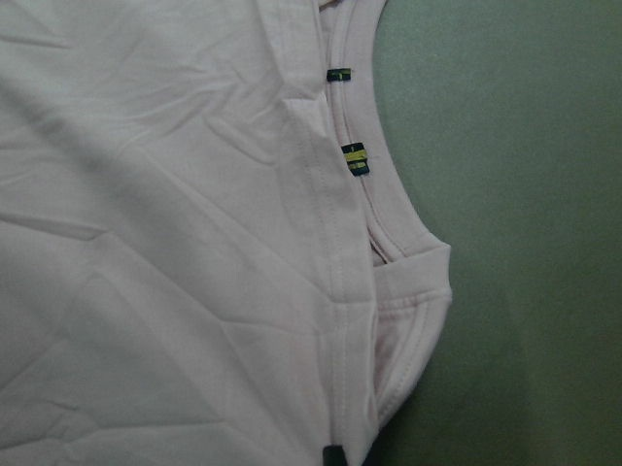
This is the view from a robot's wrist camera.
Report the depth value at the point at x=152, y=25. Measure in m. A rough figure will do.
Its depth is about 0.26m.
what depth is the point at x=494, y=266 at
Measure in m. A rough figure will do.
The depth is 0.20m.
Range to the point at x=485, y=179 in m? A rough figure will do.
Depth: 0.22m.
